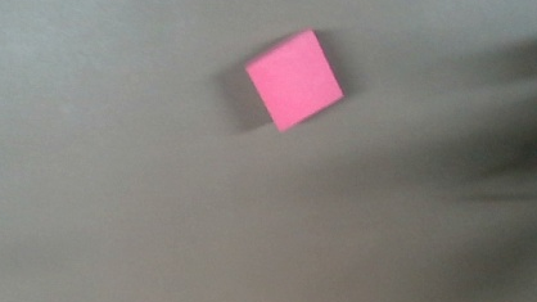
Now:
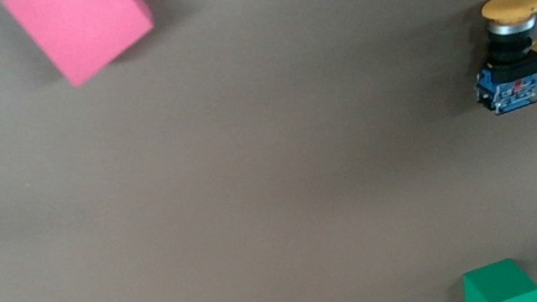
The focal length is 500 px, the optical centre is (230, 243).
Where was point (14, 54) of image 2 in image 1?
[226, 108]
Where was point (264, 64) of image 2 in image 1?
[407, 135]
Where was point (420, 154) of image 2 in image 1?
[525, 222]
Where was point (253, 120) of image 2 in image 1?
[392, 177]
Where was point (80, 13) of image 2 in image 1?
[296, 82]
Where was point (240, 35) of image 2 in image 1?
[393, 112]
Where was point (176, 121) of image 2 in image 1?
[332, 171]
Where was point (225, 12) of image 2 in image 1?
[384, 94]
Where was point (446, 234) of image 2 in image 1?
out of view
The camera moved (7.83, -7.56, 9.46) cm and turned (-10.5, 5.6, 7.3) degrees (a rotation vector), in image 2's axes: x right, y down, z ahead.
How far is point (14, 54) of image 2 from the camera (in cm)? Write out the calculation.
Match in image 1: (226, 108)
Lens distortion: small
Without the rotation = (226, 108) rotated by (10.5, -5.6, -7.3) degrees = (150, 7)
Shift in x = 150 − 14 = 136 px
Pixels from centre = 150 − 230 = -80 px
Depth = (focal length × move right − pixels from centre × move ahead) / shift = (500 × 7.83 − (-80) × 9.46) / 136 = (3915 − (-756.8)) / 136 = 4671.8 / 136 = 34.4 cm
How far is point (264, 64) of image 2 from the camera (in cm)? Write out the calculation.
Match in image 1: (407, 135)
Lens distortion: small
Without the rotation = (407, 135) rotated by (10.5, -5.6, -7.3) degrees = (341, 19)
Shift in x = 341 − 264 = 77 px
Pixels from centre = 341 − 230 = 111 px
Depth = (focal length × move right − pixels from centre × move ahead) / shift = (500 × 7.83 − 111 × 9.46) / 77 = (3915 − 1050.06) / 77 = 2864.94 / 77 = 37.2 cm
